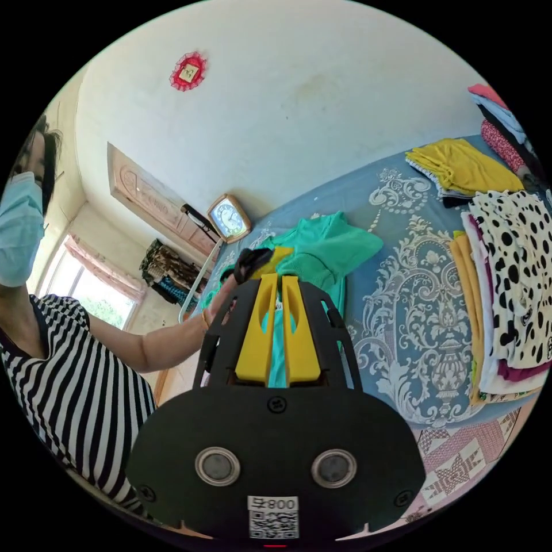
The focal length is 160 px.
From the camera's point of view, which is nearer: point (394, 397) or point (252, 145)?
[1] point (252, 145)
[2] point (394, 397)
[2]
Give an estimate of the distance between point (280, 213) and point (394, 397).
[1] 51 centimetres
[2] 112 centimetres
[3] 244 centimetres
[2]
Can you estimate how far point (252, 145) is from point (228, 213)?
[1] 256 centimetres
[2] 60 centimetres
[3] 124 centimetres
[2]
Quick one: depth of point (209, 218)?
[1] 195 centimetres
[2] 95 centimetres
[3] 136 centimetres
[4] 279 centimetres
[3]
